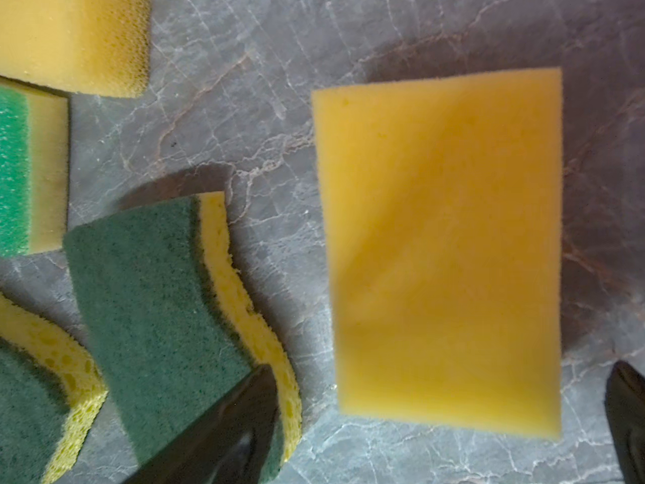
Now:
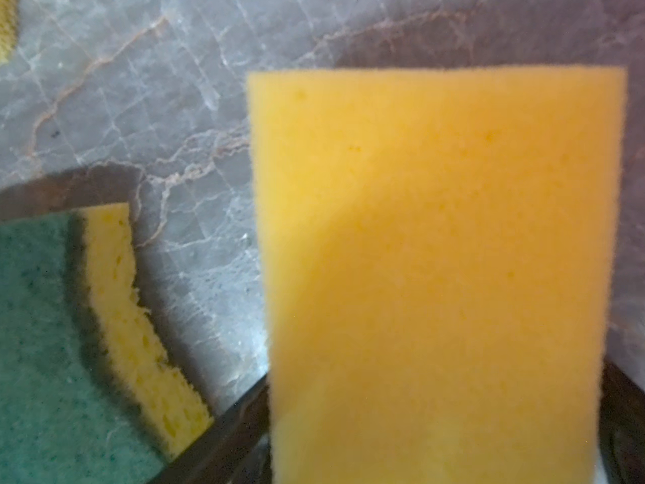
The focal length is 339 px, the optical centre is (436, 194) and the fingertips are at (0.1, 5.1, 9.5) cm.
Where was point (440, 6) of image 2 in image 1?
[441, 31]
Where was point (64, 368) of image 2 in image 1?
[192, 303]
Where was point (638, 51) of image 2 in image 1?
[593, 52]
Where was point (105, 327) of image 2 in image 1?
[213, 279]
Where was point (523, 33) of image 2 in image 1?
[504, 46]
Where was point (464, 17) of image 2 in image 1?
[460, 38]
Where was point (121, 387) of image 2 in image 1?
[226, 320]
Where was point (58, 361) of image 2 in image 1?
[188, 298]
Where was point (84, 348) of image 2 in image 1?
[202, 291]
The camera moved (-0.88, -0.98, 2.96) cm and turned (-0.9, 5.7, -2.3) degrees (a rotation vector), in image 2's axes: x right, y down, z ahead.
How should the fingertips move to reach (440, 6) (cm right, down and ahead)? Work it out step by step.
Match in image 1: (441, 31)
Lens distortion: small
With the camera's turn undone = (441, 31) rotated by (0.9, -5.7, 2.3) degrees = (414, 24)
Shift in x = 414 − 440 = -26 px
Pixels from centre = 414 − 436 = -22 px
Depth = (focal length × move right − pixels from centre × move ahead) ÷ shift = (339 × (-0.88) − (-22) × 2.96) ÷ (-26) = (-298.32 − (-65.12)) ÷ (-26) = -233.2 ÷ (-26) = 9.0 cm
Right of the camera ≈ 0.1 cm
Down from the camera ≈ -4.6 cm
Offset = (right, down, depth) − fingertips = (0.1, -4.6, 9.0) − (0.1, 5.1, 9.5) = (0.0, -9.7, -0.5) cm
Between the fingers? no
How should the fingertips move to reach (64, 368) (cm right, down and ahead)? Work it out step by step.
Match in image 1: (192, 303)
Lens distortion: small
With the camera's turn undone = (192, 303) rotated by (0.9, -5.7, 2.3) degrees = (134, 295)
Shift in y = 295 − 368 = -73 px
Pixels from centre = 295 − 194 = 101 px
Depth = (focal length × move down − pixels from centre × move ahead) ÷ shift = (339 × (-0.98) − 101 × 2.96) ÷ (-73) = (-332.22 − 298.96) ÷ (-73) = -631.18 ÷ (-73) = 8.6 cm
Right of the camera ≈ -9.5 cm
Down from the camera ≈ 4.2 cm
Offset = (right, down, depth) − fingertips = (-9.5, 4.2, 8.6) − (0.1, 5.1, 9.5) = (-9.6, -0.9, -0.9) cm
Between the fingers? no
